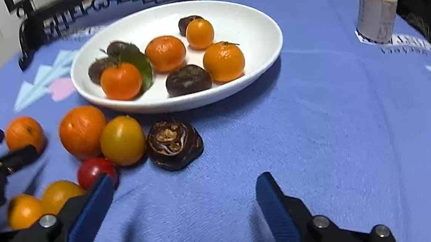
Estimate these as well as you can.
object width the chestnut seen at [173, 143] (cm): 4.3
the small orange fruit seen at [23, 210] depth (from camera) (cm): 13.2
distance from camera to the white oval plate seen at [259, 24] (cm): 27.8
